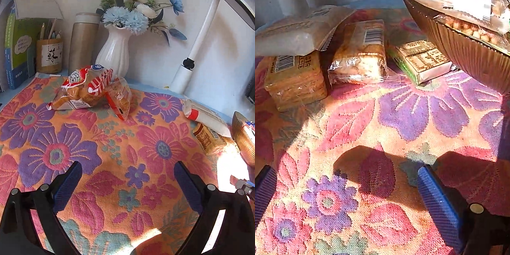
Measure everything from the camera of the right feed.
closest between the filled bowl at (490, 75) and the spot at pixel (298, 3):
The filled bowl at (490, 75)
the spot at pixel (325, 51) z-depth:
18 cm
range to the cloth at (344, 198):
13 cm
